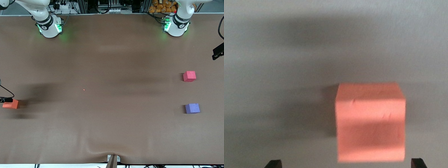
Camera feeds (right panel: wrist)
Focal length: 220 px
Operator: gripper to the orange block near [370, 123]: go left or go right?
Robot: Right
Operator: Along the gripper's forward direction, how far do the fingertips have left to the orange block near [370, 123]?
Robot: 0.037 m
